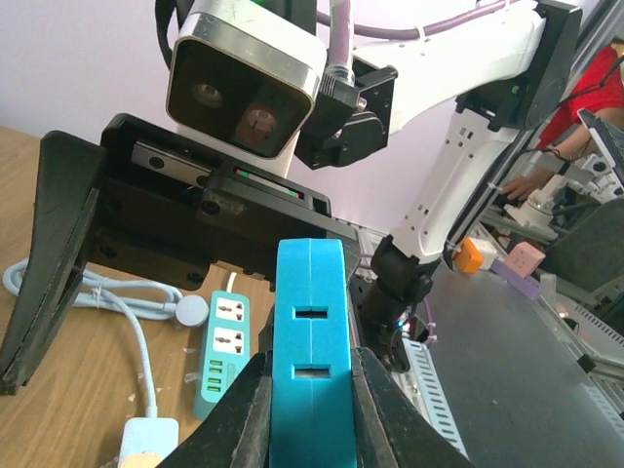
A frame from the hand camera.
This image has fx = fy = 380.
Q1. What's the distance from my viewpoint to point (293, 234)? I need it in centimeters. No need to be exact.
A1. I'd estimate 17 centimeters.

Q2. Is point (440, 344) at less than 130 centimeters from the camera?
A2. Yes

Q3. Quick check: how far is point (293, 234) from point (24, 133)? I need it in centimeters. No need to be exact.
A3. About 73 centimeters, straight-line.

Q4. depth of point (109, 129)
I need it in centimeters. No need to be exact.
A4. About 15 centimeters from the camera.

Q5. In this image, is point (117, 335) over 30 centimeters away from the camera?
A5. Yes

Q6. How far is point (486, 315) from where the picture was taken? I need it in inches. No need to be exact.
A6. It's roughly 30 inches from the lens.

